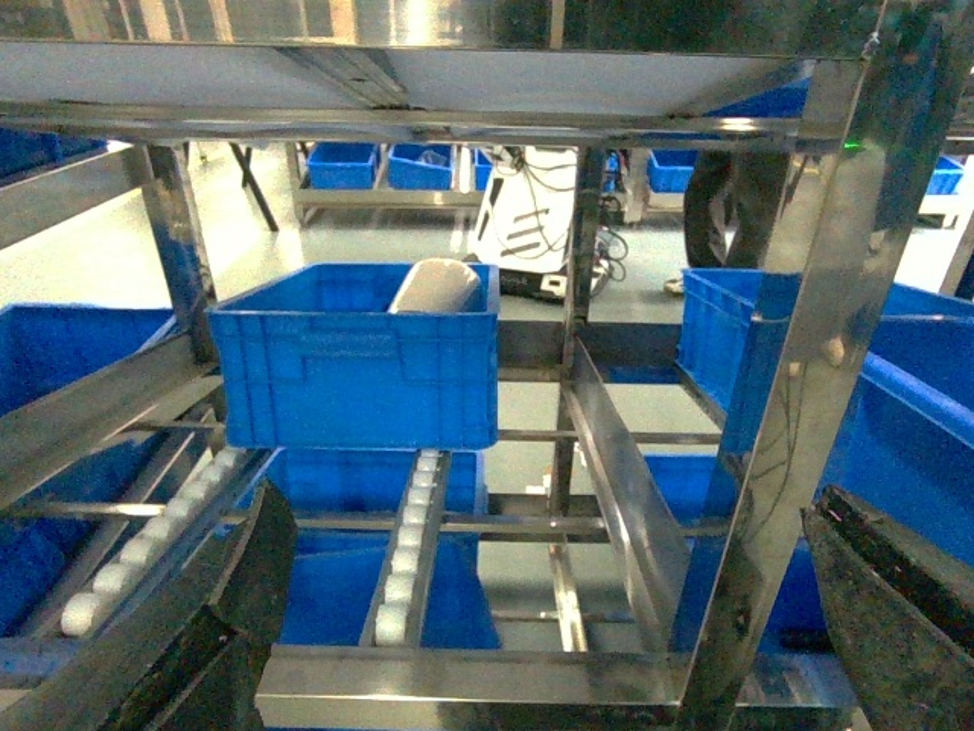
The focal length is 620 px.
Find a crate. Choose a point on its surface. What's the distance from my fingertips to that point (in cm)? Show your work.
Where the fingertips would meet: pixel (556, 519), depth ~ 10.0 cm
Crate: pixel (326, 372), depth ~ 67.1 cm
Forward = object depth - fingertip depth = 67.1 - 10.0 = 57.1 cm
Right of the fingertips ~ -20.0 cm
Down from the fingertips ~ -3.1 cm
Distance = sqrt(forward**2 + right**2 + down**2) = sqrt(57.1**2 + (-20.0)**2 + (-3.1)**2) = 60.6 cm
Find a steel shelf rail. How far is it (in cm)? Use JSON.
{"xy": [359, 69], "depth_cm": 30.1}
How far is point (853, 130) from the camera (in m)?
0.222
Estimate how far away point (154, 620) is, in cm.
7.1
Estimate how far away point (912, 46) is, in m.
0.208
